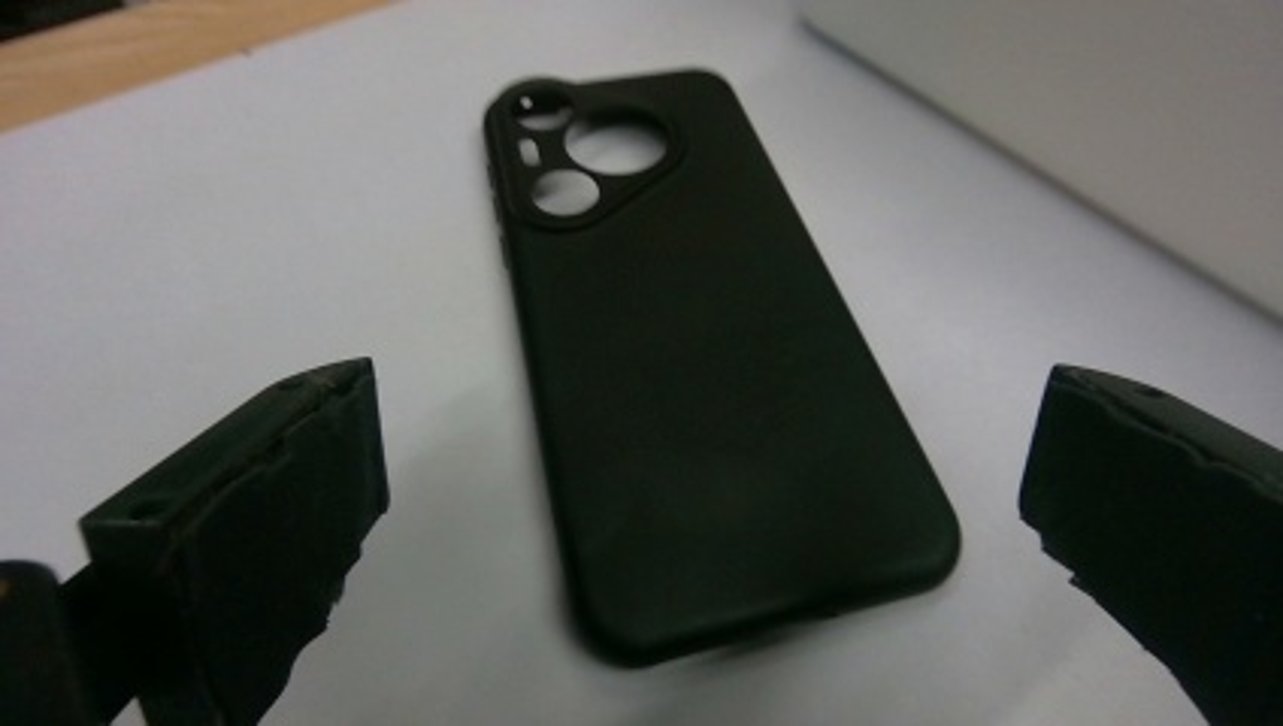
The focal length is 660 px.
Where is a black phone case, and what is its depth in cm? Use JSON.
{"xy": [712, 346], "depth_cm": 14.8}
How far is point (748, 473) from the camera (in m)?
0.132
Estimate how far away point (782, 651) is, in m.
0.123
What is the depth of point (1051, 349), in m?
0.162
